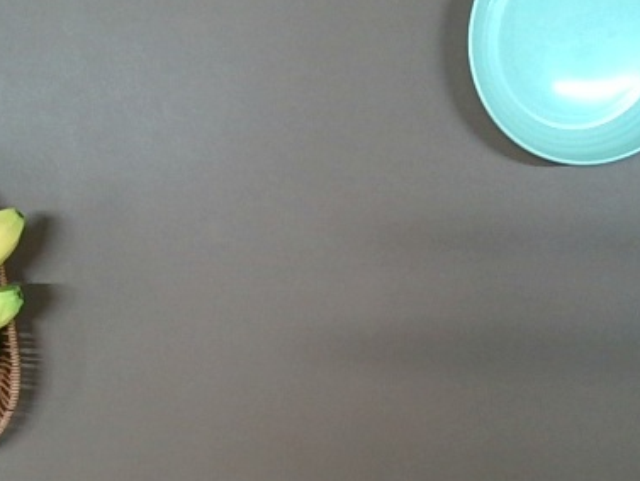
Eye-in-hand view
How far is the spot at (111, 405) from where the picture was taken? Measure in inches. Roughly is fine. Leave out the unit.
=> 23
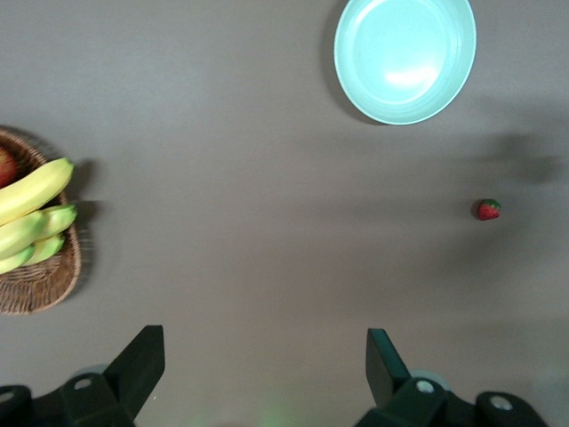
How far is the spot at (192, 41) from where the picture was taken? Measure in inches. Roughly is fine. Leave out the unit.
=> 18
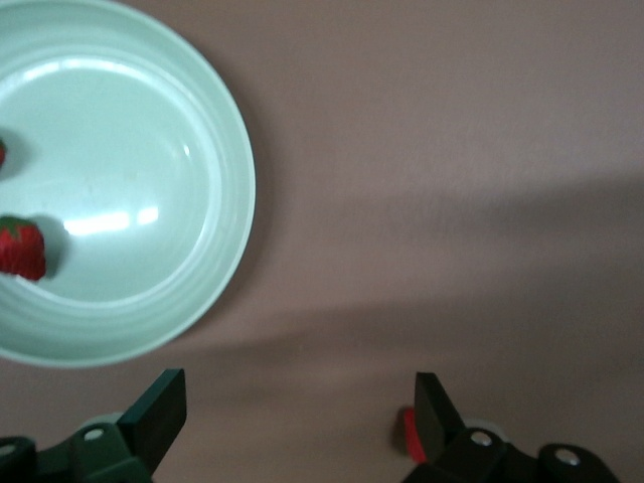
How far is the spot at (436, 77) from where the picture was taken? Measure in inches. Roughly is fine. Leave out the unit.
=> 10
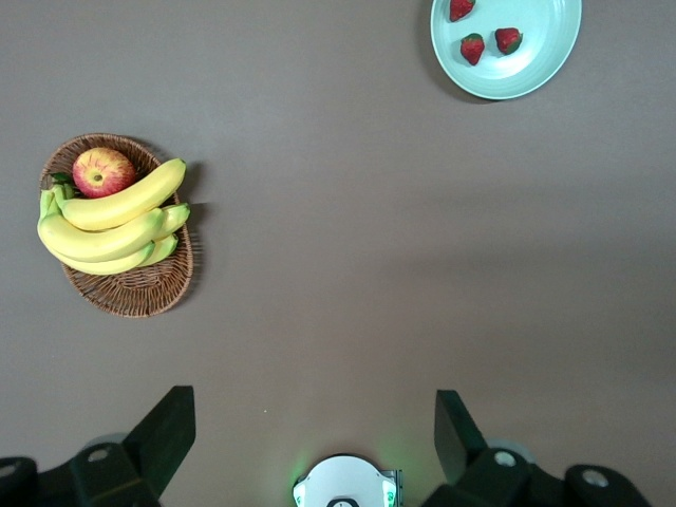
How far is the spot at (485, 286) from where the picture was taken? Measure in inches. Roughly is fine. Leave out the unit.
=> 26
